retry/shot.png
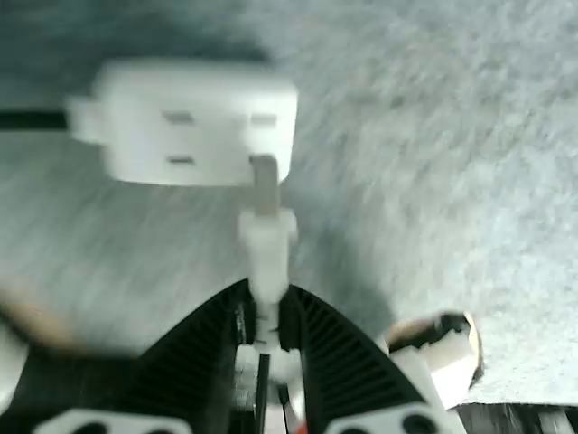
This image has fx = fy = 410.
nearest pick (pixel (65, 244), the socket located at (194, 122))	The socket located at (194, 122)
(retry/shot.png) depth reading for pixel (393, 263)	0.166 m
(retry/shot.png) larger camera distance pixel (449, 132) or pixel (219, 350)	Pixel (449, 132)
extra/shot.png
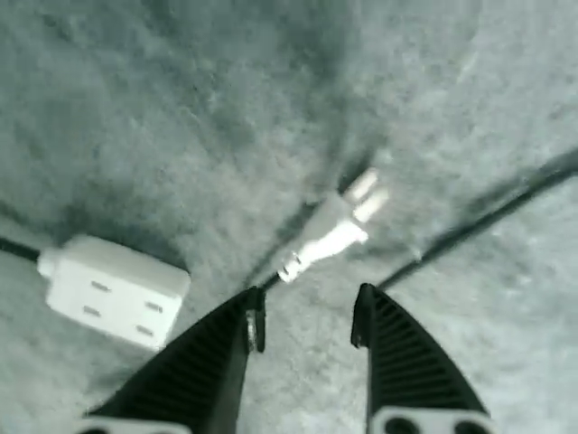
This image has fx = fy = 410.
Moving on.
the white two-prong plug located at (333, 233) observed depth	0.165 m
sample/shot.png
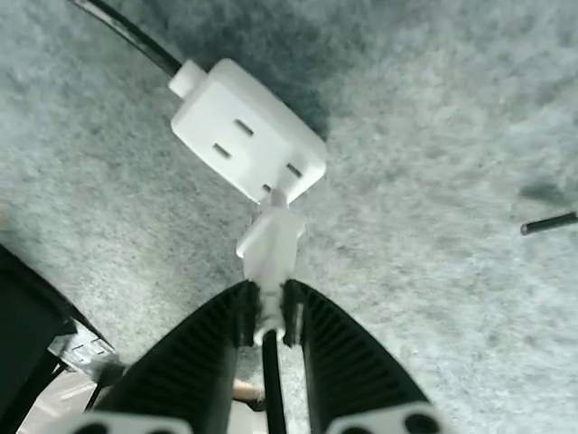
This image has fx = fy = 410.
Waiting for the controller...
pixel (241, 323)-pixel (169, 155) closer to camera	Pixel (241, 323)
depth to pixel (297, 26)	0.128 m
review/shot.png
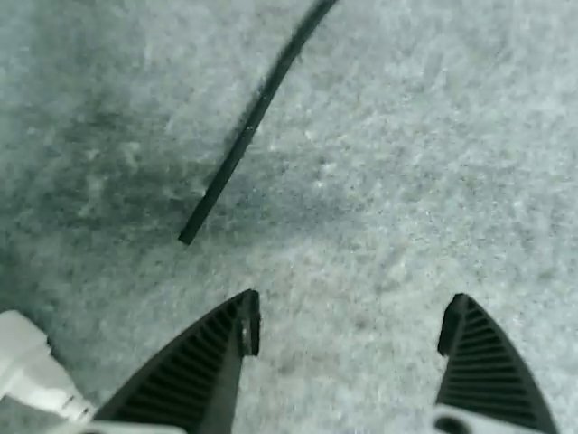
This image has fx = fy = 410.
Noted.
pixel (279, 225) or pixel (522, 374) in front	Pixel (522, 374)
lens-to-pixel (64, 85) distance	0.174 m
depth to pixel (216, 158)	0.173 m
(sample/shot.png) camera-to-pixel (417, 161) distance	0.152 m
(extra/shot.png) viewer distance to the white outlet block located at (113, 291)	0.157 m
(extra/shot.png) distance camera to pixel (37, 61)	0.140 m
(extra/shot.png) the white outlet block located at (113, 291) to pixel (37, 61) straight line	0.086 m
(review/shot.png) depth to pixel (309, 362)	0.172 m
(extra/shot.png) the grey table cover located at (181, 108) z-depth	0.146 m
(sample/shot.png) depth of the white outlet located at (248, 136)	0.133 m
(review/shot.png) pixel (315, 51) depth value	0.177 m
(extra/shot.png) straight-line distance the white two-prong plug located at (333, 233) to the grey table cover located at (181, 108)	0.074 m
